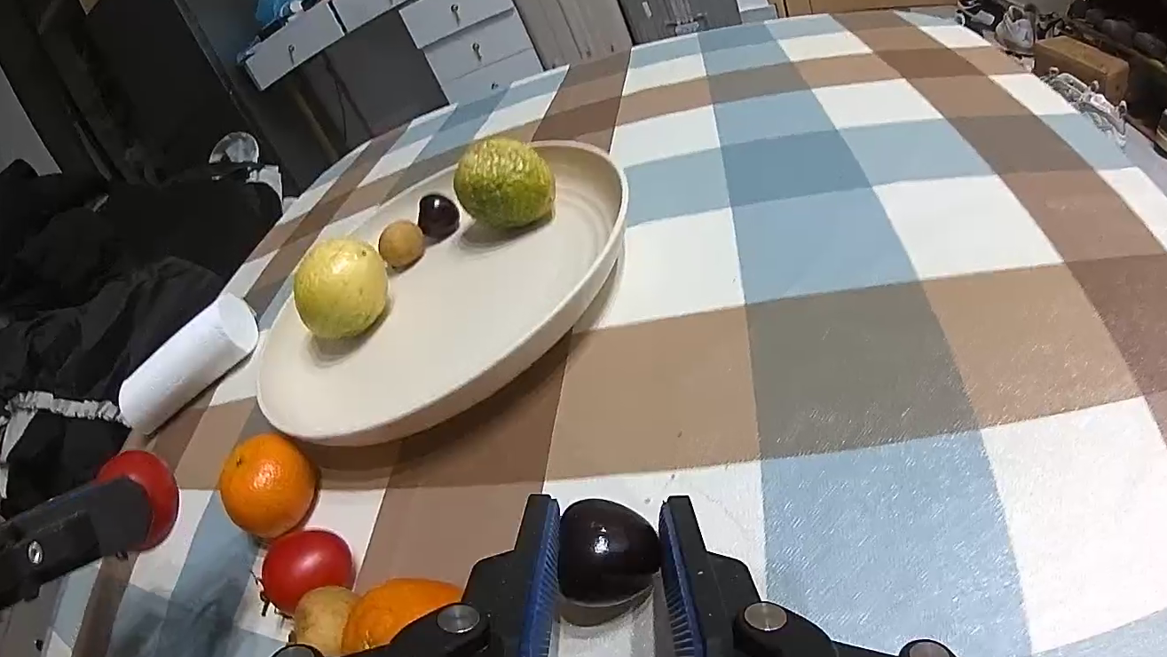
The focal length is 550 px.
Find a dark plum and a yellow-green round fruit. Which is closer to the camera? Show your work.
Dark plum: pixel (608, 555), depth ≈ 11.6 cm
Yellow-green round fruit: pixel (504, 183), depth ≈ 23.9 cm
Compare the depths: 11.6 < 23.9
Closer to the camera: dark plum
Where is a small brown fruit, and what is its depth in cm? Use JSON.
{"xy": [401, 242], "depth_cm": 27.0}
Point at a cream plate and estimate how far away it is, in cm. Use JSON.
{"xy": [484, 303], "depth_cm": 23.6}
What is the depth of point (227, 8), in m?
1.335
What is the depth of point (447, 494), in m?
0.176
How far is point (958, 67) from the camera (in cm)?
26.6
